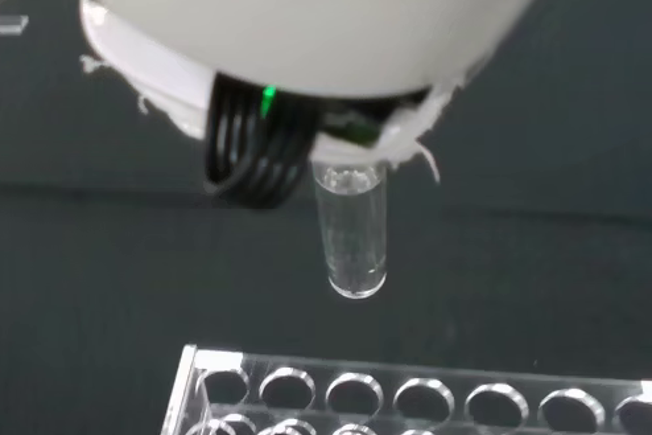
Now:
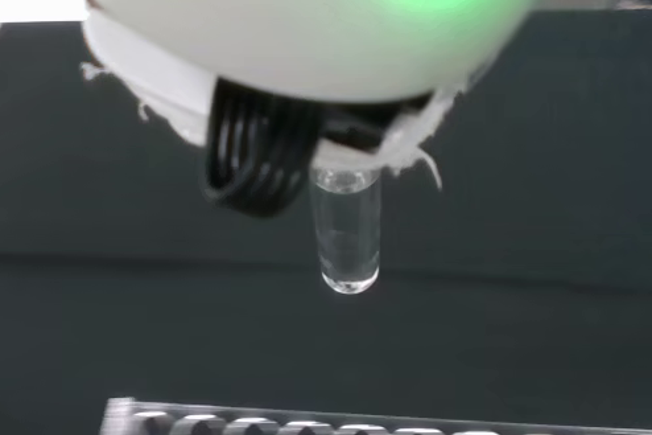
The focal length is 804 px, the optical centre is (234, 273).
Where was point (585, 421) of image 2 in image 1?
out of view
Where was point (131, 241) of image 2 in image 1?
[185, 175]
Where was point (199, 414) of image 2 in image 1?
[274, 372]
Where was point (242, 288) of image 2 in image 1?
[315, 231]
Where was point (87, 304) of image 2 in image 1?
[136, 244]
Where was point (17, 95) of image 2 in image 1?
[56, 15]
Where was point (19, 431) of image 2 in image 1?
[57, 386]
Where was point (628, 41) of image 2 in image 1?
out of view
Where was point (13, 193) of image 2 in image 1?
[51, 120]
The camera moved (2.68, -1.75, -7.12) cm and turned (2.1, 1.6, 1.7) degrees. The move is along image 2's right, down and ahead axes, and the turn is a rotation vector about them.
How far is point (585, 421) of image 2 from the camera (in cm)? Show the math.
Same point in image 1: out of view, so can't triangulate
Depth by eye ≈ 42.5 cm
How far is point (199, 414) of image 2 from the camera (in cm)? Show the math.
Same point in image 1: (274, 372)
Lens distortion: small
Corrected for the turn = (274, 372) rotated by (-2.1, -1.6, -1.7) degrees = (255, 401)
Parallax in x = 255 - 199 = 56 px
Pixels from centre = 255 - 234 = 21 px
Depth = (focal length · move right - pixels from centre · move ahead) / parallax = (804 · 2.68 - 21 · (-7.12)) / 56 = (2154.72 - (-149.52)) / 56 = 2304.24 / 56 = 41.1 cm
